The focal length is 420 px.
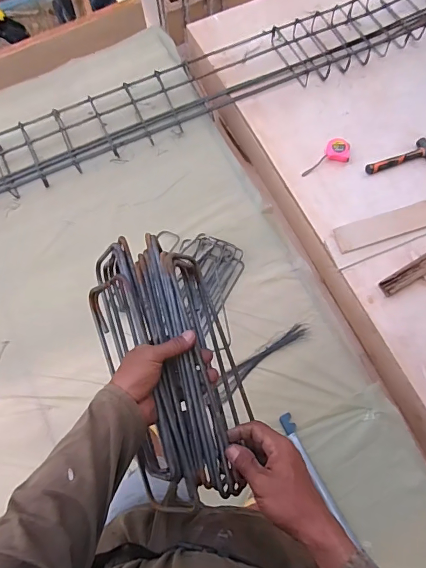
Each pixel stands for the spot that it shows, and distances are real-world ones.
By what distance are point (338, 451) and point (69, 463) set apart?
3.904ft

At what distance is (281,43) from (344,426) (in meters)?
1.690

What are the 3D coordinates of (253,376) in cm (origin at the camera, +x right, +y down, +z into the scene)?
(13.6, 31.0, 140.5)

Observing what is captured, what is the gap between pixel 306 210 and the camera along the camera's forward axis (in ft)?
5.431

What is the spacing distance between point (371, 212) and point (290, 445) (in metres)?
1.352

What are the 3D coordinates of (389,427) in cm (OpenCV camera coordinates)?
(57.8, 47.2, 137.8)

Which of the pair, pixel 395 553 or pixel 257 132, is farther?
pixel 257 132

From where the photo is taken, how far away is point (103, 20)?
216.6 cm

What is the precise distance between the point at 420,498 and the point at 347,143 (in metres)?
1.307

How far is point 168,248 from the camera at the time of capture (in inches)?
62.60

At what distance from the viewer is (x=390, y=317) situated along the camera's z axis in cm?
150.0

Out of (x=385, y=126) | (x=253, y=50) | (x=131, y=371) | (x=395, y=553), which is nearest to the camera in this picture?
(x=131, y=371)

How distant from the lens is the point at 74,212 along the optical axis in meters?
1.739

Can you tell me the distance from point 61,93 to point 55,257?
910 mm

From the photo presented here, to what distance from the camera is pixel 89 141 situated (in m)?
1.773

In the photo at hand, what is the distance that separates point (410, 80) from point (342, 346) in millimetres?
1272

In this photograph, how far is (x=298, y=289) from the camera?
4.968 feet

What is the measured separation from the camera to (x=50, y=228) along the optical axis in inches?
66.85

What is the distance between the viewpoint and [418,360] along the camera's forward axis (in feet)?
4.718

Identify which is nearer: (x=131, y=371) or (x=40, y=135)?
(x=131, y=371)

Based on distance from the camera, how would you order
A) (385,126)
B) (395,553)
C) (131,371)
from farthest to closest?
(385,126), (395,553), (131,371)

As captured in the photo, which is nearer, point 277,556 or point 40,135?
point 277,556

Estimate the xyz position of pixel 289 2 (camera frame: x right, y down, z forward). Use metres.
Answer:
(0.378, -1.395, 2.085)
